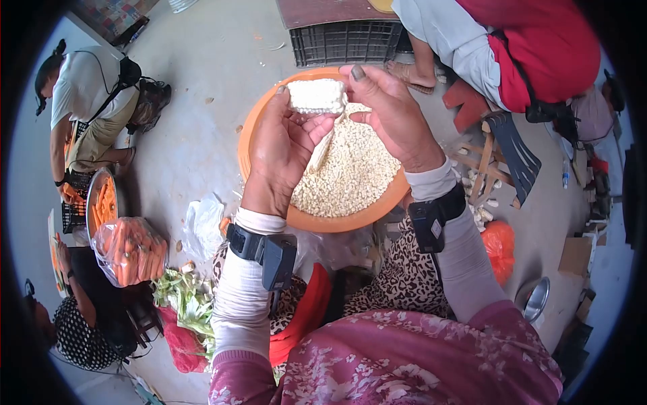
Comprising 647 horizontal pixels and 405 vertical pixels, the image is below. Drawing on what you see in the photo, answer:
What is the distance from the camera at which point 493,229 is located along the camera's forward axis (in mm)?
647

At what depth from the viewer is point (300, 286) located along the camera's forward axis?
41.3 centimetres

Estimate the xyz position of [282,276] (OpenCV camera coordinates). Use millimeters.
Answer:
(-45, 84, 207)

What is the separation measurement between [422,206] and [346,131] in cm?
49.1

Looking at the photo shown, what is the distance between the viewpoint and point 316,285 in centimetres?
43.4

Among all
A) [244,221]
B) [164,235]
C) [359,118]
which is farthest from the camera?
[164,235]

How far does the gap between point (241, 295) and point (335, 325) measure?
0.566 ft

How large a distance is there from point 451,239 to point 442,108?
0.78 metres

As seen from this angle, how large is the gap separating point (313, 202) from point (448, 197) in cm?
43.7

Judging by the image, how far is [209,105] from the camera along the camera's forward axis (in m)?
0.78

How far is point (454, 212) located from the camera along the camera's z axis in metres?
0.22

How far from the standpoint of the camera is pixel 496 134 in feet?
1.33

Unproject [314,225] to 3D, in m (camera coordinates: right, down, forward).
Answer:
(-0.029, 0.078, 0.576)

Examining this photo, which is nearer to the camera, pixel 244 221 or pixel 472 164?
pixel 244 221

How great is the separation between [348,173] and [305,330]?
46.9cm

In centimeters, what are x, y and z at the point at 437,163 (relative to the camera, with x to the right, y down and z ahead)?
(12.2, -3.7, 19.9)

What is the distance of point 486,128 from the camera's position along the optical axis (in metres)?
0.41

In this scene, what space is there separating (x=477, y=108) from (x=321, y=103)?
2.258ft

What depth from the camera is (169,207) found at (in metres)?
0.74

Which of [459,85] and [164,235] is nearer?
[459,85]

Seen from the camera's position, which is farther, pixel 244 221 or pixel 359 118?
pixel 359 118

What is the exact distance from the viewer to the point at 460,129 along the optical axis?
712 mm

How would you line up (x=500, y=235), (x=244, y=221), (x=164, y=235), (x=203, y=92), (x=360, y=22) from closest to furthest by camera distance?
(x=244, y=221)
(x=360, y=22)
(x=500, y=235)
(x=164, y=235)
(x=203, y=92)
